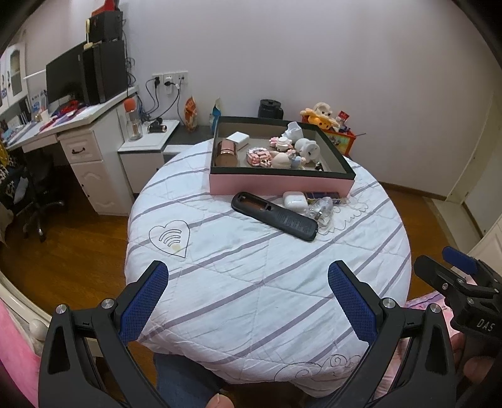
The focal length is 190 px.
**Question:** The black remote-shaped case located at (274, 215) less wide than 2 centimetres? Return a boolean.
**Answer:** False

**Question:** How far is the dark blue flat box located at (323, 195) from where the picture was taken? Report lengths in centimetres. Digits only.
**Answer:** 35.6

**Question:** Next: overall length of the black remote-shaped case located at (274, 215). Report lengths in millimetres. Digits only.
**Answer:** 153

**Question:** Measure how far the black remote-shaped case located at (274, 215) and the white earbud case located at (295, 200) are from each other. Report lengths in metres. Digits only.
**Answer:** 0.053

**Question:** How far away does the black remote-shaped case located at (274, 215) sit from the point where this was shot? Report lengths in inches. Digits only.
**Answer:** 12.3

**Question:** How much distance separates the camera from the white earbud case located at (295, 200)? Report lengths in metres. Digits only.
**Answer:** 0.334

